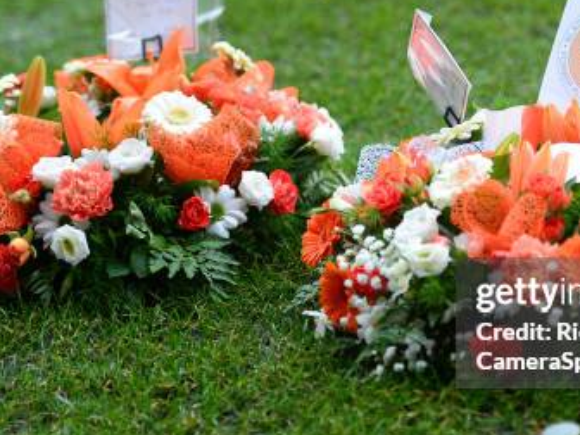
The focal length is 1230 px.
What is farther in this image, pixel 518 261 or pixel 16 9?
pixel 16 9

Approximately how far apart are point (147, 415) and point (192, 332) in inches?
15.7

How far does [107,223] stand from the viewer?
3342mm

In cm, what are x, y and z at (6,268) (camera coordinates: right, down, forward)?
(-75, 13, 332)

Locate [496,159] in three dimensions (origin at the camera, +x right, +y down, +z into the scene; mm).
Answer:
(491, -138, 2909)

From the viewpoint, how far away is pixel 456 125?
3285 mm

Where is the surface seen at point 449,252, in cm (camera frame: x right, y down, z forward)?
(36, 8, 277)

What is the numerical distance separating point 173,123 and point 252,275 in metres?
0.48

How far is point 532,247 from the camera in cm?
266

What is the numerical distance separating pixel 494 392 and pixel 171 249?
103 cm

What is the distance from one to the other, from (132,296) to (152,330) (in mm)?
146

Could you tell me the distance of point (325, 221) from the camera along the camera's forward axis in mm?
3137

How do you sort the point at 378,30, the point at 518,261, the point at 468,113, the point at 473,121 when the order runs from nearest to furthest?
1. the point at 518,261
2. the point at 473,121
3. the point at 468,113
4. the point at 378,30

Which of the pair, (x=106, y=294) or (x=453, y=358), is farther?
(x=106, y=294)

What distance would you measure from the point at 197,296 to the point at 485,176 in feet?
3.02

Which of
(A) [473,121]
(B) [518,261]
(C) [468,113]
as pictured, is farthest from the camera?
(C) [468,113]

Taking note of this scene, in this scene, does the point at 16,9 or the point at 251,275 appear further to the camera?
the point at 16,9

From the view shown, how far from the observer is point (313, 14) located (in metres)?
6.00

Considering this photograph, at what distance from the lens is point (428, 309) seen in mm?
2798

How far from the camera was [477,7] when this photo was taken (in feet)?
19.2

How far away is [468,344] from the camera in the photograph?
9.06 ft

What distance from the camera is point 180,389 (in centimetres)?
299

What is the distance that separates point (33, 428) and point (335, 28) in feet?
10.8
